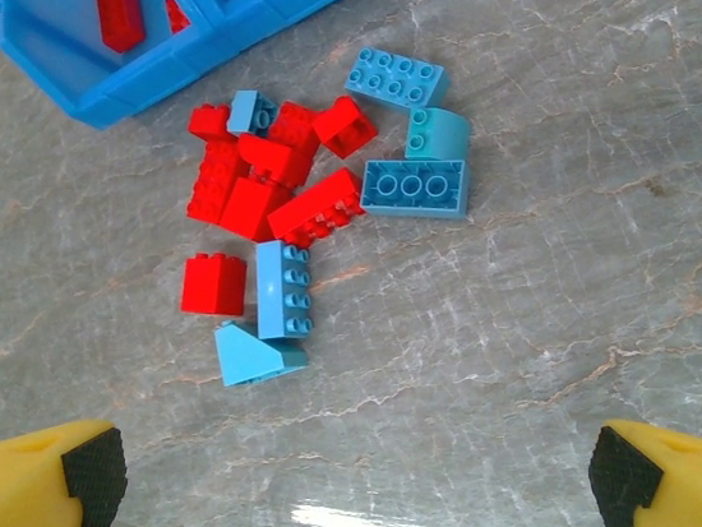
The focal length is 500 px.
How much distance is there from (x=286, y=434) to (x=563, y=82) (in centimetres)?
28.8

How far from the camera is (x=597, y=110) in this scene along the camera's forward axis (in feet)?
0.946

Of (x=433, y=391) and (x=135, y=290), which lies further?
(x=135, y=290)

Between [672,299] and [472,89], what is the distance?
0.172m

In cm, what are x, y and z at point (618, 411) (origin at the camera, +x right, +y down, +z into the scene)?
(14.1, 7.8, 26.1)

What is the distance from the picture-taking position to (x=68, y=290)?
0.455 m

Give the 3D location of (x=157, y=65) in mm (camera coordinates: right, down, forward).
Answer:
(-148, -151, 377)

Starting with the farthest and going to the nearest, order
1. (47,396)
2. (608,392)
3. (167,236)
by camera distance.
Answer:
(47,396) > (167,236) > (608,392)

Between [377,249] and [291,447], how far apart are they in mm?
145

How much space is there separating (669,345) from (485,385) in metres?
0.098

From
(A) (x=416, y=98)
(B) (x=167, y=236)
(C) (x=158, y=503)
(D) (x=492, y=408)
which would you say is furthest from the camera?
(B) (x=167, y=236)

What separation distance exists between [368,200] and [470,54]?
0.395 feet

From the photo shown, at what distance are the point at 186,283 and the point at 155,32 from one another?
0.850 ft

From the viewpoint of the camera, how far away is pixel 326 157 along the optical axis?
362 mm

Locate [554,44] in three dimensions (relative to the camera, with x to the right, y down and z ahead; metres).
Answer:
(0.127, -0.137, 0.305)

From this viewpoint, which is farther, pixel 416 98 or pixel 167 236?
pixel 167 236

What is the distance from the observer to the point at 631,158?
10.91 inches

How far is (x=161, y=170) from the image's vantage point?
430 millimetres

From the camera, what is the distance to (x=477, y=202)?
1.017 ft

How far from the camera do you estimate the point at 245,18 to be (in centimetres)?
35.2

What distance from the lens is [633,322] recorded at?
26.4 centimetres

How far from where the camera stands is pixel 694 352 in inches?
9.87

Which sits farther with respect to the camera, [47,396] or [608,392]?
[47,396]
